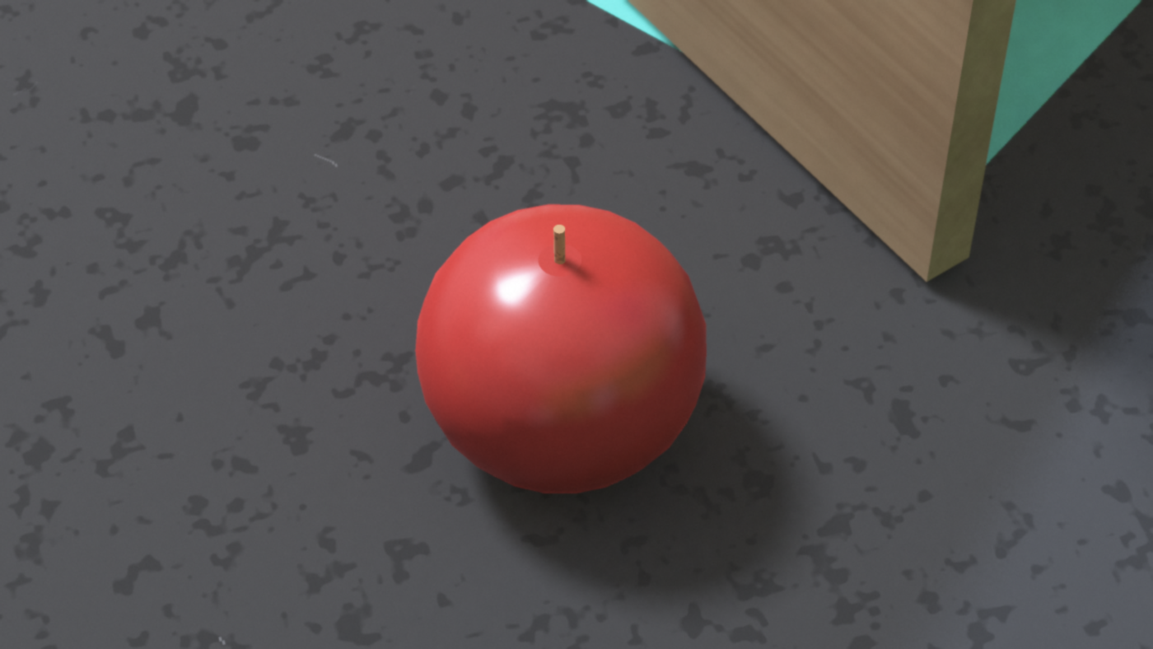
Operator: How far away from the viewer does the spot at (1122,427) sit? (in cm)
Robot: The camera is 56.0 centimetres from the spot at (1122,427).
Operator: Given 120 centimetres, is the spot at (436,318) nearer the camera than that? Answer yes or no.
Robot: yes
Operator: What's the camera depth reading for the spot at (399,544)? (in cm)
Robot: 53.9 centimetres, roughly.
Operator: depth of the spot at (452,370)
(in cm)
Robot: 51.4 centimetres from the camera.
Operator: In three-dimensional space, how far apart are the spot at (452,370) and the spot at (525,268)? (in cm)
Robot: Around 2.8 centimetres, point to point.
